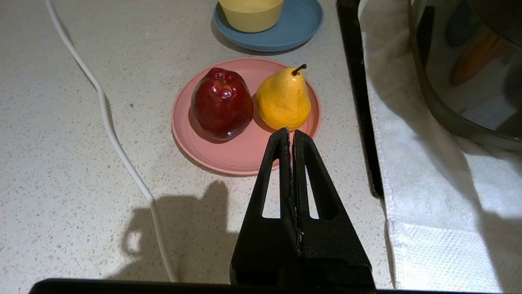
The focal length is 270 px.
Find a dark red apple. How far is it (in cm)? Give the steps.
Pixel: (222, 105)
Endpoints: (205, 75), (240, 132)
Size in the image = √((240 - 205)² + (132 - 75)²) = 67 px
Real size ≈ 7.3 cm
Distance from the camera = focal length × real size / size in the image = 270 × 7.3 / 67 = 29.4 cm
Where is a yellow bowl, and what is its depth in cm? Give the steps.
Pixel: (253, 15)
Endpoints: (225, 16), (279, 16)
Size in the image = 279 - 225 = 54 px
Real size ≈ 9.4 cm
Distance from the camera = focal length × real size / size in the image = 270 × 9.4 / 54 = 47.0 cm
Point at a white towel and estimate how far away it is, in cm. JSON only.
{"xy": [452, 179], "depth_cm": 31.3}
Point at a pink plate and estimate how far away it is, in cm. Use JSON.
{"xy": [233, 157], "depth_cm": 32.0}
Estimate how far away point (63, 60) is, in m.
0.41
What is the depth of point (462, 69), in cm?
27.2
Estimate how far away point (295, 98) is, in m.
0.30
